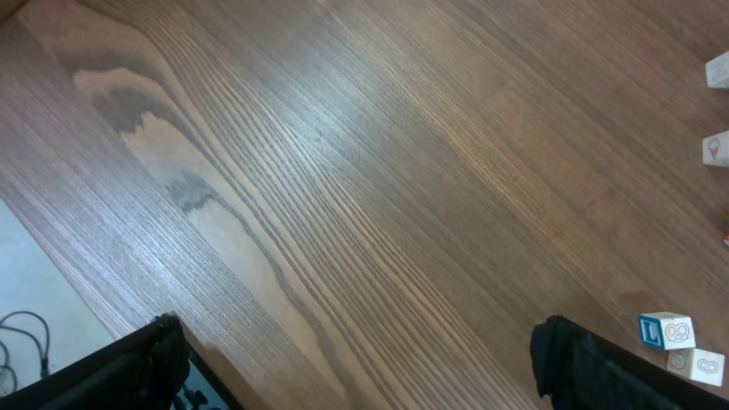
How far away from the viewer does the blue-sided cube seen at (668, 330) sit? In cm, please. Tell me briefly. Its depth is about 35.8 cm.
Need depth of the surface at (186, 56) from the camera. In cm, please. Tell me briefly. The surface at (186, 56) sits about 43.3 cm away.
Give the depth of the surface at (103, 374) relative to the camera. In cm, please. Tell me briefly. Looks like 6.7 cm.
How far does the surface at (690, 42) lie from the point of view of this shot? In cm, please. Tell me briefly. 43.0 cm from the camera.
